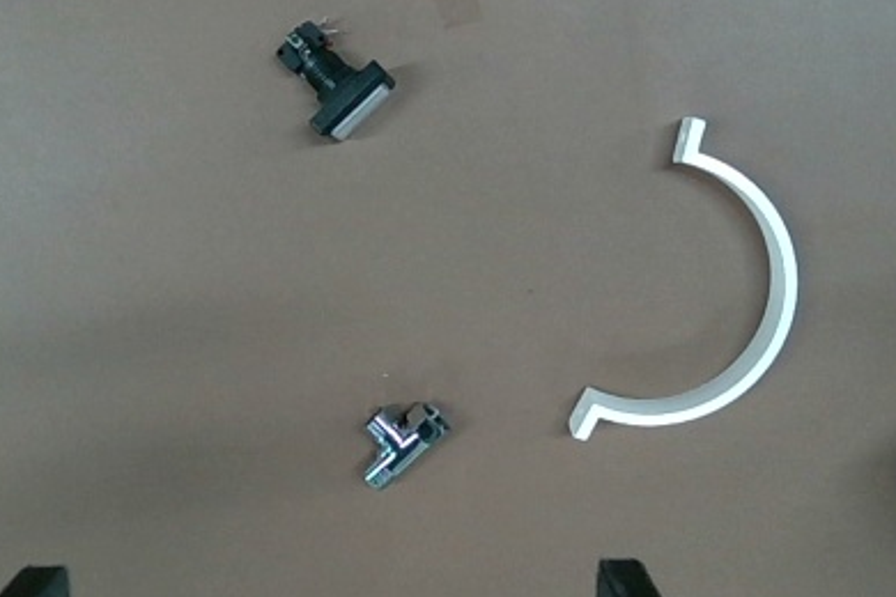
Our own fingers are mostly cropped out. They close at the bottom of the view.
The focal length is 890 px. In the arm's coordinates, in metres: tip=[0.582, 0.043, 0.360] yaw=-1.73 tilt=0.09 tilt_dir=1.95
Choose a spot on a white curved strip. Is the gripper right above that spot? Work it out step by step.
White curved strip: at (784, 288)
Where the gripper would land: (427, 266)
Offset right in the image ≈ 0.203 m
Offset up in the image ≈ -0.012 m
Image right, in the arm's axes = (cos(yaw), sin(yaw)) = (cos(-1.73), sin(-1.73)) = (-0.159, -0.987)
Image up, in the arm's axes = (-sin(yaw), cos(yaw)) = (0.987, -0.159)
Move = offset right × image right + offset up × image up = 0.203 × (-0.159, -0.987) + (-0.012) × (0.987, -0.159) = (-0.044, -0.198) m
Goal = tip + move = (0.582, 0.043) + (-0.044, -0.198) = (0.538, -0.155) m
Length of the move = √((-0.044)² + (-0.198)²) = 0.203 m
Lined up (within 0.02 m)? 0.203 ≥ 0.02, so no
